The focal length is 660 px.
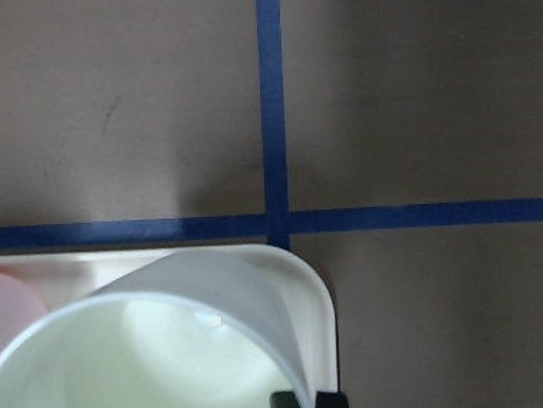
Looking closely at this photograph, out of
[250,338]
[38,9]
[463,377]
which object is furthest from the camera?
[463,377]

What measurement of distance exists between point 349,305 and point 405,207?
51 millimetres

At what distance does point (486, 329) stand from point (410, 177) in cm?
7.9

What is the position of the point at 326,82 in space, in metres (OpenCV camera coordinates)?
(0.024, -0.053, 0.290)

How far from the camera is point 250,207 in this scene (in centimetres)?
29.8

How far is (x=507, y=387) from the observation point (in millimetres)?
309

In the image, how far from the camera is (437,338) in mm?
306

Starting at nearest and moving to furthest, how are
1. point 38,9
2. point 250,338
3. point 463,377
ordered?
point 250,338
point 38,9
point 463,377

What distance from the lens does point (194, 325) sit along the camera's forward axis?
9.08 inches

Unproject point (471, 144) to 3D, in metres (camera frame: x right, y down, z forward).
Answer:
(0.089, -0.026, 0.294)

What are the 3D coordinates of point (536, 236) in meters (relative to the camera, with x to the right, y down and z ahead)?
(0.119, 0.014, 0.299)

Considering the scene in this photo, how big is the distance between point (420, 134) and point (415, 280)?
0.217 feet

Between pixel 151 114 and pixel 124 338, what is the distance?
0.11m

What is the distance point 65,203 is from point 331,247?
12.1 centimetres

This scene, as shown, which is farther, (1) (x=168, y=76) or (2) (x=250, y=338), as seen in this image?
(1) (x=168, y=76)

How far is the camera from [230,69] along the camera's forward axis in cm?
28.9

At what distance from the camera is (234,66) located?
289 mm

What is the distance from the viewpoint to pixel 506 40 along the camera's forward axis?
28.8 centimetres

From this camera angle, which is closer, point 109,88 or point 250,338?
point 250,338

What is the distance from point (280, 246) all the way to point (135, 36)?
0.368 feet

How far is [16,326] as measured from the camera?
0.25m

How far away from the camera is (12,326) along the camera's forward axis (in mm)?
249
